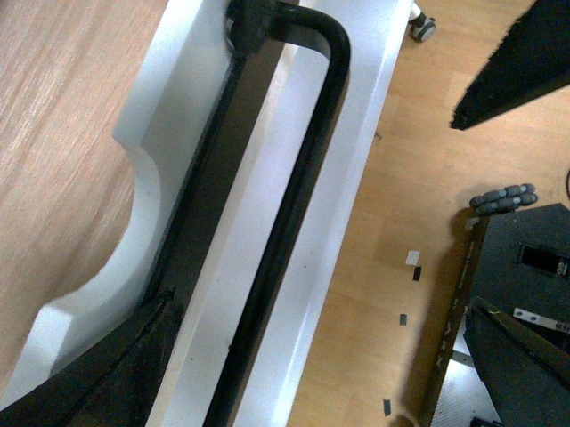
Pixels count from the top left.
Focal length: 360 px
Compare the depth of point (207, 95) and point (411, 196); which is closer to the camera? Point (207, 95).
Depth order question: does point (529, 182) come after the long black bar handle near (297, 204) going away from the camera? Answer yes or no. Yes.
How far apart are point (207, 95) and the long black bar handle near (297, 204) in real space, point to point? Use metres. 0.039 meters.
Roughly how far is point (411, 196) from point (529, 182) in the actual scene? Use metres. 0.298 meters.
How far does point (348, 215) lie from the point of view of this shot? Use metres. 0.275 meters.
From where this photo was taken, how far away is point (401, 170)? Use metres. 1.003 meters.
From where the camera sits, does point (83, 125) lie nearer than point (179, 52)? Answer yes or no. No.
